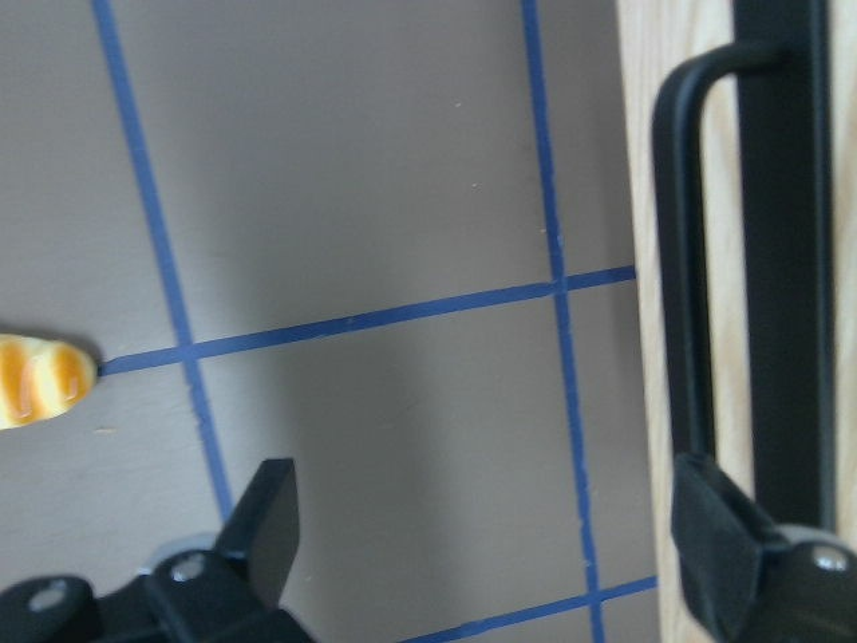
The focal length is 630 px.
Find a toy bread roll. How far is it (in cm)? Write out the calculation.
Position in the image: (40, 378)
Opposite edges: (48, 339), (48, 418)
Apparent size = 418 - 339 = 79 px
True size: about 4.5 cm
Distance from the camera = focal length * true size / apparent size = 630 * 4.5 / 79 = 35.9 cm
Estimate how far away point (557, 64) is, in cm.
39.0
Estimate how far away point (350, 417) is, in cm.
40.9
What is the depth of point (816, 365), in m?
0.168
